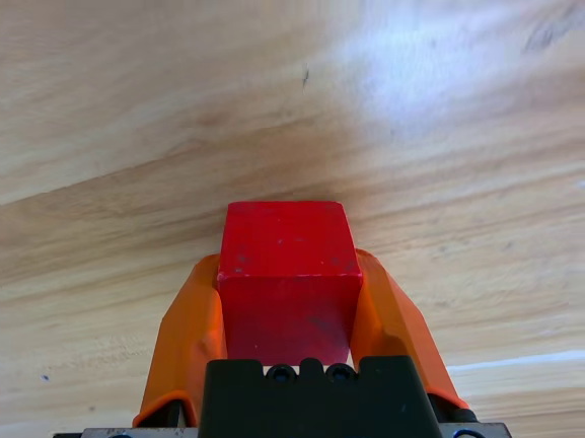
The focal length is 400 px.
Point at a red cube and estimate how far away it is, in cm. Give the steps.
Pixel: (288, 274)
Edge pixels: (218, 283), (361, 283)
Size in the image = 361 - 218 = 143 px
Actual size: about 4.0 cm
Distance from the camera = focal length * actual size / size in the image = 400 * 4.0 / 143 = 11.2 cm
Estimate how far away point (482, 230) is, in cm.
15.1
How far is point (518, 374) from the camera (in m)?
0.196
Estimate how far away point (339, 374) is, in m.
0.080
